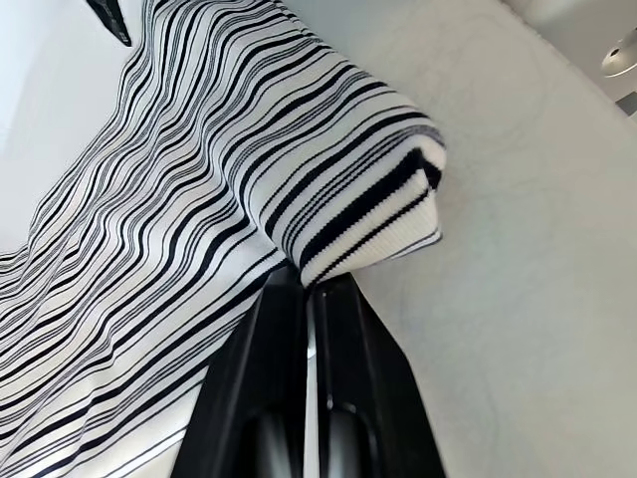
Range to the point at (101, 253)?
Roughly 17.1 cm

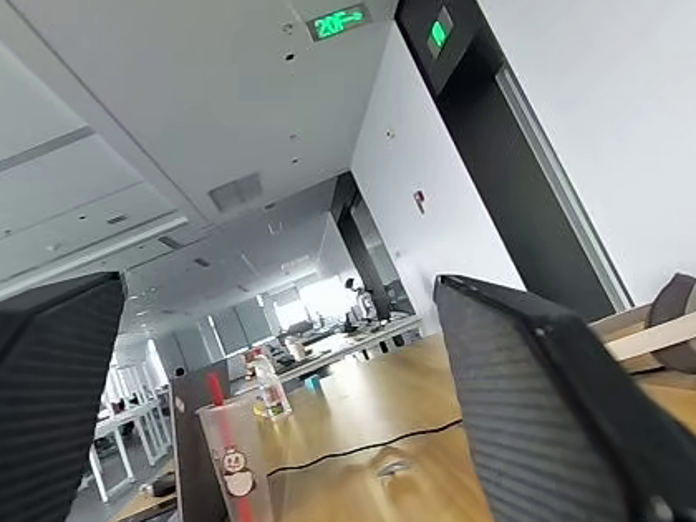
Range to the point at (693, 105)?
Roughly 156.7 cm

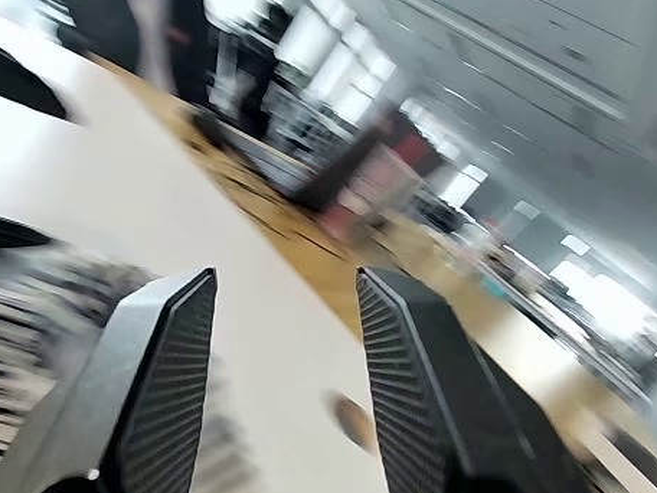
Range to the point at (229, 140)?
Roughly 79.1 cm

